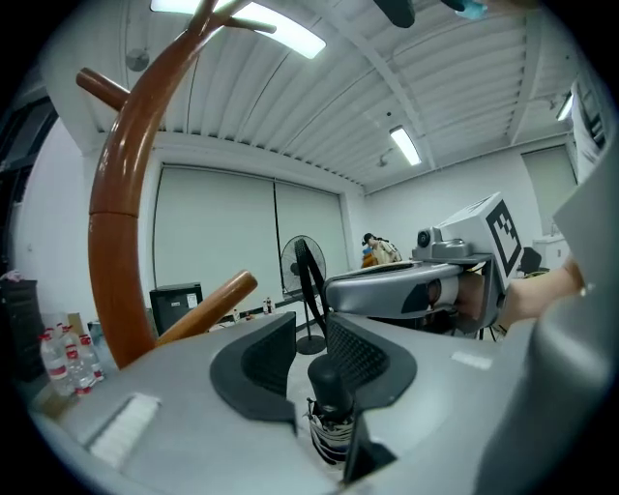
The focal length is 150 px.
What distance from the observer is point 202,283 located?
1.514m

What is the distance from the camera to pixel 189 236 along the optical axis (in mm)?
1480

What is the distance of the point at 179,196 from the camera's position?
1.425 meters

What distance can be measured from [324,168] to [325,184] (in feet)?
1.042

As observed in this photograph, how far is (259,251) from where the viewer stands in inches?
80.61

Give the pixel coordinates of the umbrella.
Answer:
(331, 407)

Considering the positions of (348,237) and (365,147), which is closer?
(365,147)

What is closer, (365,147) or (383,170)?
(365,147)

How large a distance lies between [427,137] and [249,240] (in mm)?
3160

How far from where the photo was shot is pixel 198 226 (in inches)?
61.65

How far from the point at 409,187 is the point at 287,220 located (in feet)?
9.297

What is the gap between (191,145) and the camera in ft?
4.321

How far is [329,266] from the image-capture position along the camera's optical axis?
9.369ft

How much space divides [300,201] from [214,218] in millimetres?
1499

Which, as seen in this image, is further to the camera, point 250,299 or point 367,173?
point 367,173

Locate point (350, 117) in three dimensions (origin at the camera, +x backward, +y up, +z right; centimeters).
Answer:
(-151.1, 169.8, 51.0)

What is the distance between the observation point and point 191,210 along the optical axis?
1.525 meters

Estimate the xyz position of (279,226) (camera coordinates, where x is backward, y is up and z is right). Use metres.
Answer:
(-2.301, 0.320, -0.526)
